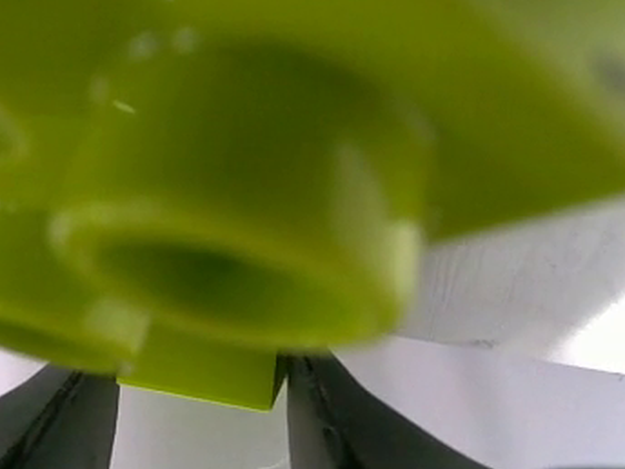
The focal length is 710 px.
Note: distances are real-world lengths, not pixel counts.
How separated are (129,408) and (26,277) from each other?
0.109 meters

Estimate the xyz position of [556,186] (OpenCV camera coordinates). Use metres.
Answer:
(0.017, -0.003, 0.054)

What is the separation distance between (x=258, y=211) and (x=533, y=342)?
0.199 ft

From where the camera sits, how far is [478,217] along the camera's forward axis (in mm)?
58

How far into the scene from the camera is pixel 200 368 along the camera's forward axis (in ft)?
0.412

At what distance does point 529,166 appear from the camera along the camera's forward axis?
52 mm

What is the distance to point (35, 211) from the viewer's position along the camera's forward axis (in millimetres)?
58

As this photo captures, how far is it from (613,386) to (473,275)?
0.263 feet

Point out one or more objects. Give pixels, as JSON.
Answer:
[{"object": "yellow-green lego", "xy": [251, 28]}]

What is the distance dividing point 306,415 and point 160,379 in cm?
3.5

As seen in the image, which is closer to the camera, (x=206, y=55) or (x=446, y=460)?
(x=206, y=55)

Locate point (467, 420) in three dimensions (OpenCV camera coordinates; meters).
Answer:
(0.031, 0.037, 0.145)

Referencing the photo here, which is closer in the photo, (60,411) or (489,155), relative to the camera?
(489,155)

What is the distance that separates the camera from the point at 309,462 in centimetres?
9.6

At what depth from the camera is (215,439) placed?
0.152m

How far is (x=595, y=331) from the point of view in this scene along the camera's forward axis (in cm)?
8.5

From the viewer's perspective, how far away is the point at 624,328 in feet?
0.272
